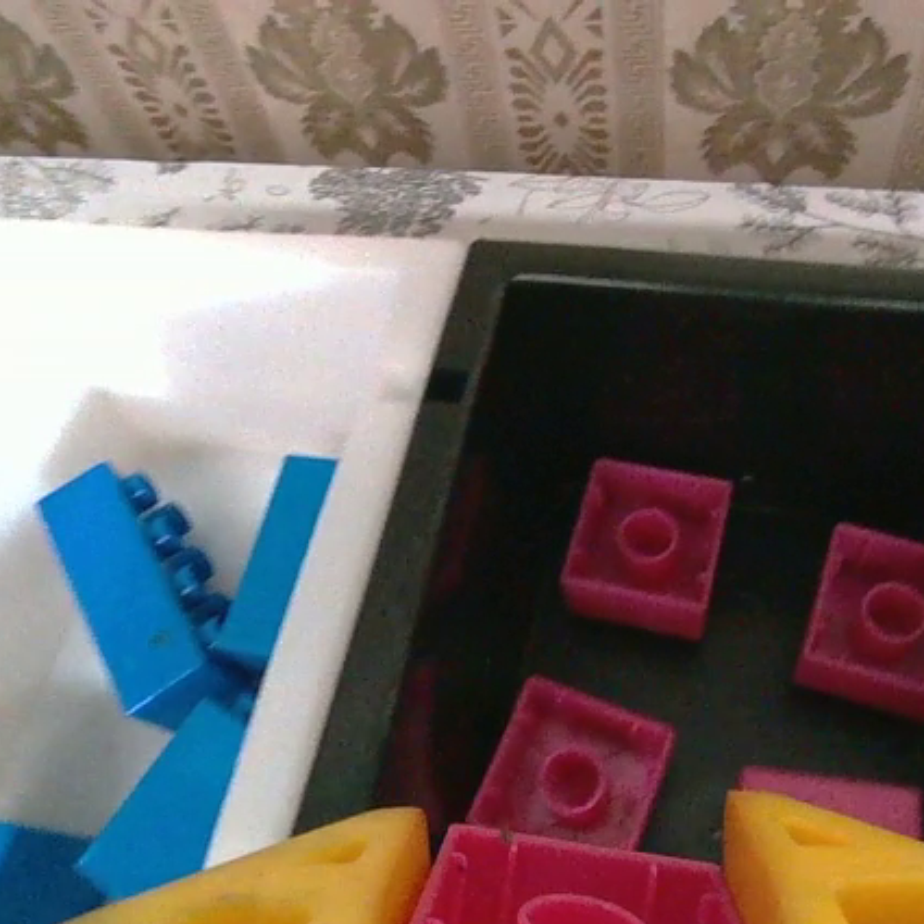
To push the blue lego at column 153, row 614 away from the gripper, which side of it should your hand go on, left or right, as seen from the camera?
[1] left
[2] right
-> [2]
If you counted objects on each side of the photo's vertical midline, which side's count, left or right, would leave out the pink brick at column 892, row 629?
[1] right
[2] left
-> [2]
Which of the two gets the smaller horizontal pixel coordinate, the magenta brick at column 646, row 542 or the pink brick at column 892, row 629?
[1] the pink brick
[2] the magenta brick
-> [2]
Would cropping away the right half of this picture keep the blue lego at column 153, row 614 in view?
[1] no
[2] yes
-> [2]
